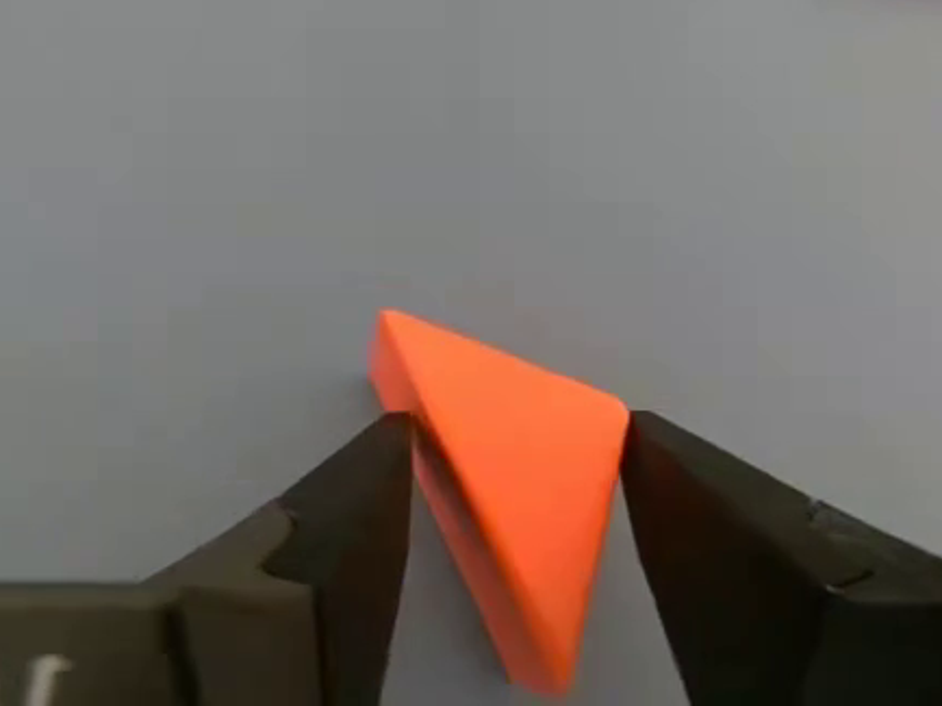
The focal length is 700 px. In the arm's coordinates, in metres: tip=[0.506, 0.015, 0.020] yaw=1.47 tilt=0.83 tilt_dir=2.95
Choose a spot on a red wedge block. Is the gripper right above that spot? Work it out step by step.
Red wedge block: at (508, 478)
Spot straight below the gripper: (514, 437)
Offset right in the picture ≈ -0.004 m
Offset up in the picture ≈ -0.009 m
Picture right, in the arm's axes = (cos(yaw), sin(yaw)) = (cos(1.47), sin(1.47)) = (0.101, 0.995)
Picture up, in the arm's axes = (-sin(yaw), cos(yaw)) = (-0.995, 0.101)
Move = offset right * picture right + offset up * picture up = -0.004 * (0.101, 0.995) + (-0.009) * (-0.995, 0.101) = (0.009, -0.005) m
Goal = tip + move = (0.506, 0.015) + (0.009, -0.005) = (0.515, 0.010) m
Distance to move = sqrt(0.009^2 + (-0.005)^2) = 0.010 m
Lined up (within 0.02 m)? 0.010 < 0.02, so yes
